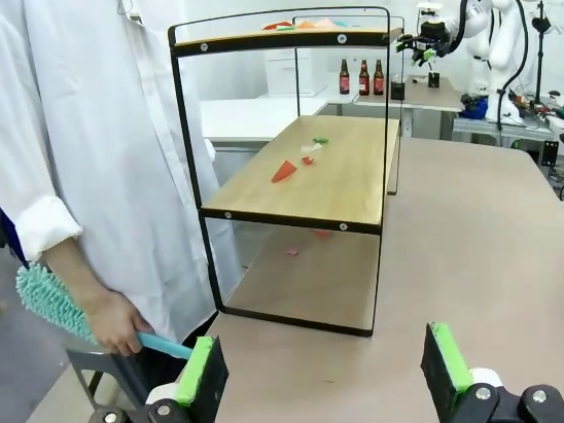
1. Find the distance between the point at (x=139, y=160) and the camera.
0.553 m
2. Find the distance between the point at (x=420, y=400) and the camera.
0.344 m
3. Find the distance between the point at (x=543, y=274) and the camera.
0.488 m
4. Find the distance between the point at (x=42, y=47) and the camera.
0.405 m
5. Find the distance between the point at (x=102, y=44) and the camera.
0.471 m
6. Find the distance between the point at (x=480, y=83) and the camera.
2.372 m
